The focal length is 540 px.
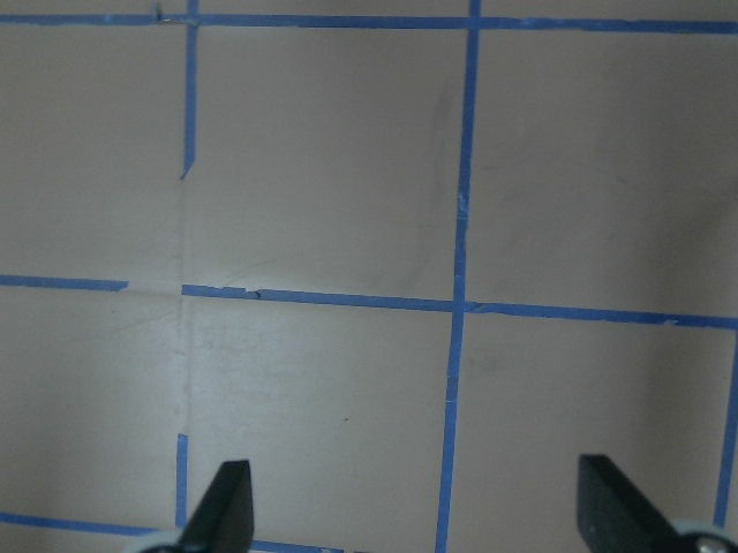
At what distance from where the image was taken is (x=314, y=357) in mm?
483

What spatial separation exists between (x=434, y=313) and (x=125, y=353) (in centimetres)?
28.8

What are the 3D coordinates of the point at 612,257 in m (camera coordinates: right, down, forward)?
(0.204, -0.016, 0.452)

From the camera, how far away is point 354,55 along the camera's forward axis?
1.498ft

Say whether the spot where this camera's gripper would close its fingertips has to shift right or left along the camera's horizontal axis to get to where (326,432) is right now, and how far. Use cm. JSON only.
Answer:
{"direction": "left", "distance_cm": 5.2}

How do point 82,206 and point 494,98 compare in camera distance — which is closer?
point 494,98

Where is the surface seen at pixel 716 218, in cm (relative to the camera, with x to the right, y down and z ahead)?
(28.6, -4.8, 44.2)

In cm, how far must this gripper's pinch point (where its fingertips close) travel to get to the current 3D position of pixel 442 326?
31.4

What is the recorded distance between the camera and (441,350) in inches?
18.58

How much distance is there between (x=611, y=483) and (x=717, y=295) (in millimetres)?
398

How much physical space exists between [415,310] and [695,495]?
0.29 m

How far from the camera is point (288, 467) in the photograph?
494 mm

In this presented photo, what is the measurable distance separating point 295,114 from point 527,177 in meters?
0.21

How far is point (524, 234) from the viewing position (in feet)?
1.50

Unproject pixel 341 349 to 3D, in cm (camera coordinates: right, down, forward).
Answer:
(-2.6, 6.5, 48.0)

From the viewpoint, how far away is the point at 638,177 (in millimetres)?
445

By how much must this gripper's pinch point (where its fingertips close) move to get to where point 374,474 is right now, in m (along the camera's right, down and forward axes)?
(-0.009, 0.122, 0.327)

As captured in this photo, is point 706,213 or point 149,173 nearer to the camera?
point 706,213

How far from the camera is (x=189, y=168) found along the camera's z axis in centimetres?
47.8

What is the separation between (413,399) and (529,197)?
0.664 ft

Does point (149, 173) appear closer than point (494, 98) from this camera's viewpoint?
No

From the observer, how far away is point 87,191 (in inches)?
19.22

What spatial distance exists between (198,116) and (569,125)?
0.32 meters

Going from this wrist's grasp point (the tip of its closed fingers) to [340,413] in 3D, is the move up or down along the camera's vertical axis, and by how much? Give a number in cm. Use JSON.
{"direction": "down", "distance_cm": 6.6}

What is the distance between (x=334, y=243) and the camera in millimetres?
472
